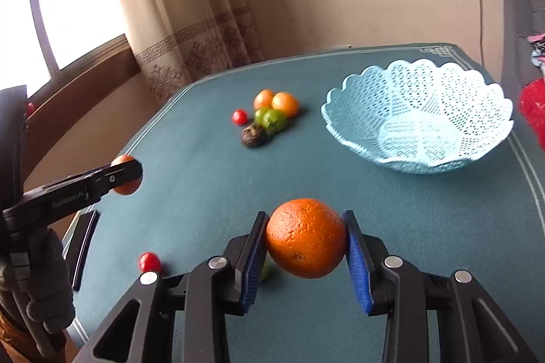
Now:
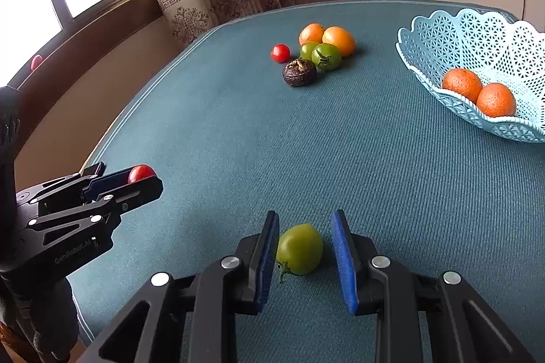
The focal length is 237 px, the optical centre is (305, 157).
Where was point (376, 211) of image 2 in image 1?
hidden
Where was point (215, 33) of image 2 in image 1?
[187, 92]
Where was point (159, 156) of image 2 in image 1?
[148, 205]
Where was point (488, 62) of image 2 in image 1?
[416, 106]
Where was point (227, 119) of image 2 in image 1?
[198, 176]
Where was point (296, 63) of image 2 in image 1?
[250, 129]
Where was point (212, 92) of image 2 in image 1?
[186, 151]
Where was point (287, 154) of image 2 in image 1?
[243, 203]
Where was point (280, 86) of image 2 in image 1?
[238, 147]
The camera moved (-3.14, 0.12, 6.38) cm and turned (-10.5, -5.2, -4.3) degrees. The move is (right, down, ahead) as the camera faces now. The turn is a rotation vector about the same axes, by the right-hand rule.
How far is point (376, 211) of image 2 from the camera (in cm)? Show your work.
In image 1: hidden, so can't triangulate
Depth ≈ 15.1 cm
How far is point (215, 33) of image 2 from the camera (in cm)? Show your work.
In image 1: (187, 92)
Lens distortion: too large to triangulate
Depth ≈ 51.0 cm
